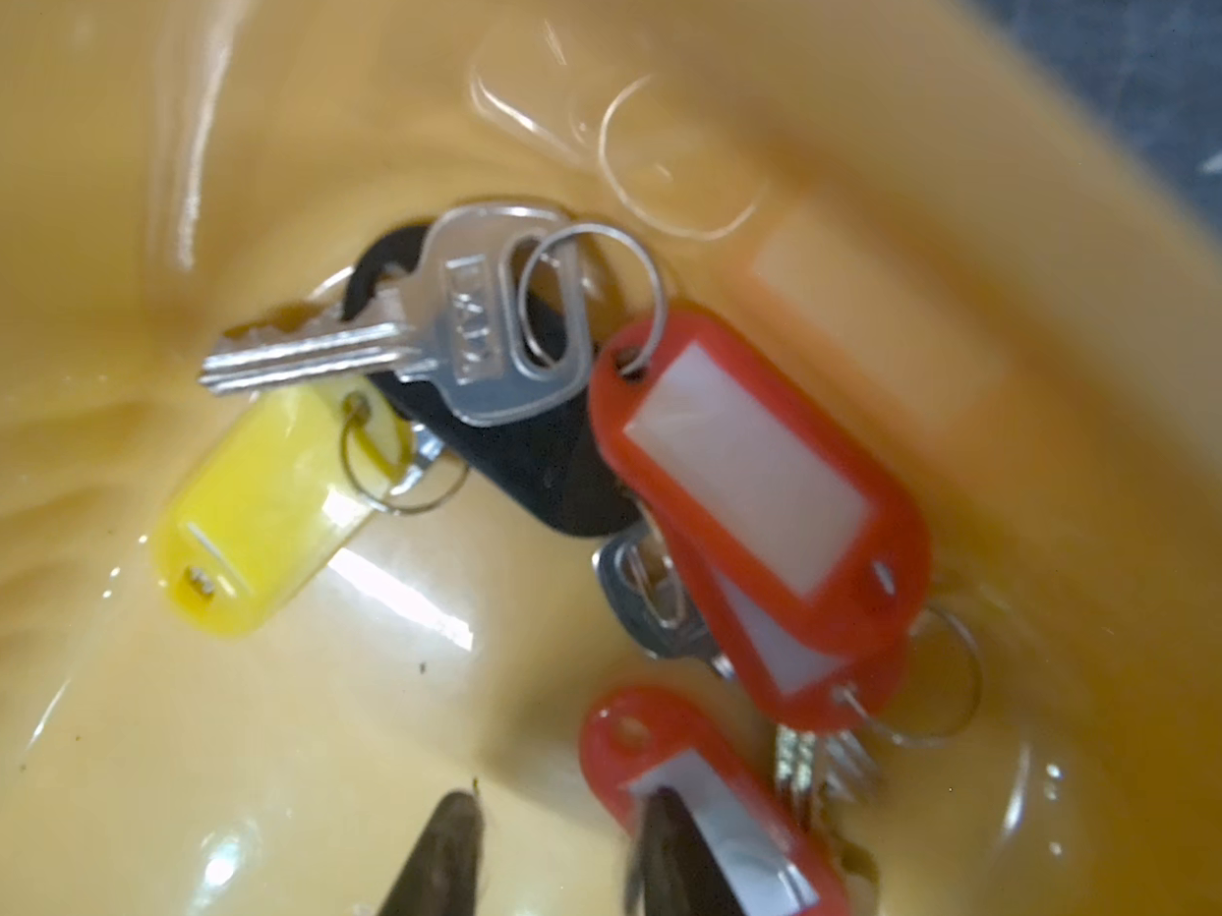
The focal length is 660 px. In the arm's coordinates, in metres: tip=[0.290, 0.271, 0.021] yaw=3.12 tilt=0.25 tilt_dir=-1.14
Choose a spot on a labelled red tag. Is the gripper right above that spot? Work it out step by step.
Labelled red tag: pixel (752, 477)
Going straight down, the gripper lands at: (569, 762)
Error right in the picture ≈ 0.022 m
Error up in the picture ≈ 0.047 m
Picture right, in the arm's axes = (cos(yaw), sin(yaw)) = (cos(3.12), sin(3.12)) = (-1.000, 0.022)
Picture up, in the arm's axes = (-sin(yaw), cos(yaw)) = (-0.022, -1.000)
Move = error right · picture right + error up · picture up = 0.022 · (-1.000, 0.022) + 0.047 · (-0.022, -1.000) = (-0.023, -0.047) m
Target = tip + move = (0.290, 0.271) + (-0.023, -0.047) = (0.267, 0.224) m
Distance to move = √((-0.023)² + (-0.047)²) = 0.052 m
Lined up (within 0.02 m)? 0.052 ≥ 0.02, so no
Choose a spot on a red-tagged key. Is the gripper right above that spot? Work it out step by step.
Red-tagged key: pixel (654, 743)
Going straight down, the gripper lands at: (569, 762)
Error right in the picture ≈ 0.012 m
Error up in the picture ≈ 0.009 m
Picture right, in the arm's axes = (cos(yaw), sin(yaw)) = (cos(3.12), sin(3.12)) = (-1.000, 0.022)
Picture up, in the arm's axes = (-sin(yaw), cos(yaw)) = (-0.022, -1.000)
Move = error right · picture right + error up · picture up = 0.012 · (-1.000, 0.022) + 0.009 · (-0.022, -1.000) = (-0.012, -0.009) m
Target = tip + move = (0.290, 0.271) + (-0.012, -0.009) = (0.278, 0.262) m
Distance to move = √((-0.012)² + (-0.009)²) = 0.015 m
Lined up (within 0.02 m)? 0.015 < 0.02, so yes
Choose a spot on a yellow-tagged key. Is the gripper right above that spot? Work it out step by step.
Yellow-tagged key: pixel (267, 510)
Going straight down, the gripper lands at: (569, 762)
Error right in the picture ≈ -0.044 m
Error up in the picture ≈ 0.038 m
Picture right, in the arm's axes = (cos(yaw), sin(yaw)) = (cos(3.12), sin(3.12)) = (-1.000, 0.022)
Picture up, in the arm's axes = (-sin(yaw), cos(yaw)) = (-0.022, -1.000)
Move = error right · picture right + error up · picture up = -0.044 · (-1.000, 0.022) + 0.038 · (-0.022, -1.000) = (0.043, -0.039) m
Target = tip + move = (0.290, 0.271) + (0.043, -0.039) = (0.333, 0.232) m
Distance to move = √(0.043² + (-0.039)²) = 0.058 m
Lined up (within 0.02 m)? 0.058 ≥ 0.02, so no
